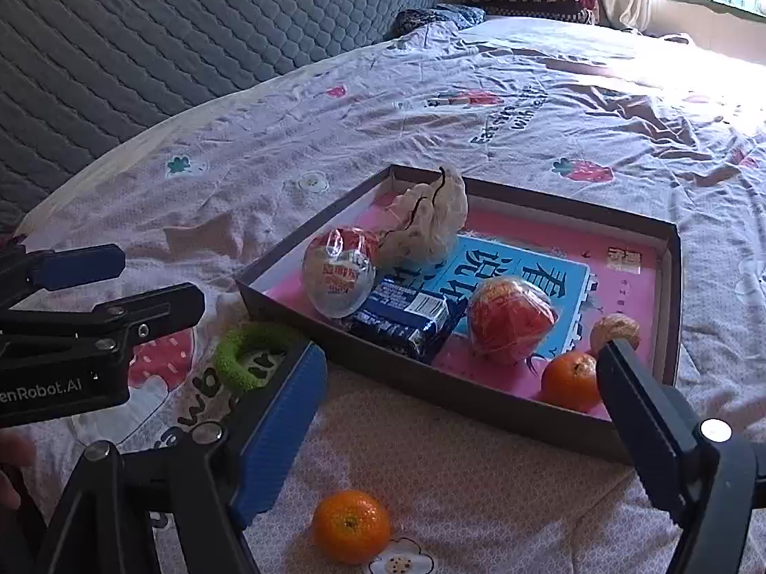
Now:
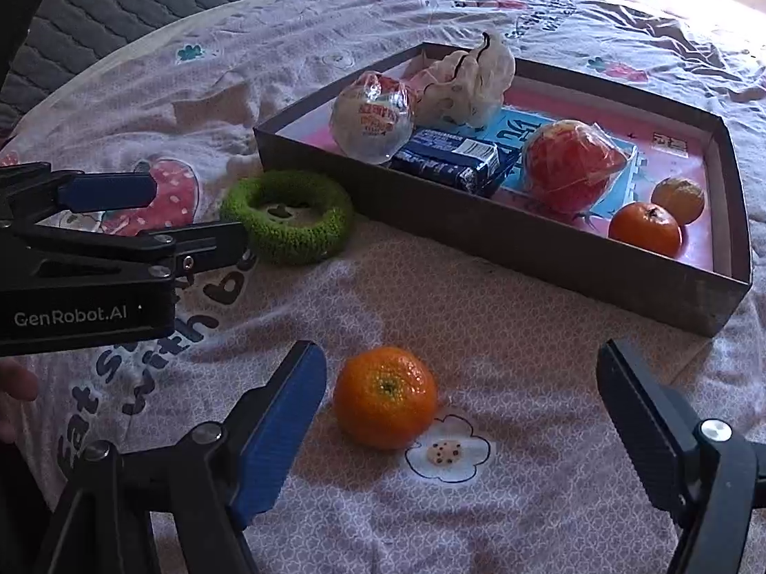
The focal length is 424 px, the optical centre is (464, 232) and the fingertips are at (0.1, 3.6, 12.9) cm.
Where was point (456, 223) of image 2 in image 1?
[408, 379]
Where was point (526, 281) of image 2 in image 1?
[468, 426]
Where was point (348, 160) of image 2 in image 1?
[315, 319]
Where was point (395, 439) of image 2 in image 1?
[358, 558]
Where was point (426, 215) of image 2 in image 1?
[383, 370]
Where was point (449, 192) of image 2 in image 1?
[398, 358]
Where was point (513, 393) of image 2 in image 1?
[451, 523]
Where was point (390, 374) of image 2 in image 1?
[351, 514]
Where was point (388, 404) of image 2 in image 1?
[350, 536]
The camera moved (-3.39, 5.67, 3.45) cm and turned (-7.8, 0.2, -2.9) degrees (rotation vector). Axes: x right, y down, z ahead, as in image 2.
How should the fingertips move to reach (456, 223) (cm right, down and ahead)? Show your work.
Same point in image 1: (408, 379)
Lens distortion: too large to triangulate
Depth by eye ≈ 21.3 cm
Right of the camera = (x − centre x) × depth ÷ focal length = (456 − 464) × 21.3 ÷ 424 = -0.4 cm
Down from the camera = (y − centre y) × depth ÷ focal length = (223 − 232) × 21.3 ÷ 424 = -0.5 cm
From the fingertips = (right, down, depth) − fingertips = (-0.4, -0.5, 21.3) − (0.1, 3.6, 12.9) = (-0.5, -4.1, 8.4) cm
Between the fingers? no
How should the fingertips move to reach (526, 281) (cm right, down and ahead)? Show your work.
Same point in image 1: (468, 426)
Lens distortion: too large to triangulate
Depth by eye ≈ 20.4 cm
Right of the camera = (x − centre x) × depth ÷ focal length = (526 − 464) × 20.4 ÷ 424 = 3.0 cm
Down from the camera = (y − centre y) × depth ÷ focal length = (281 − 232) × 20.4 ÷ 424 = 2.4 cm
From the fingertips = (right, down, depth) − fingertips = (3.0, 2.4, 20.4) − (0.1, 3.6, 12.9) = (2.9, -1.2, 7.5) cm
Between the fingers? no
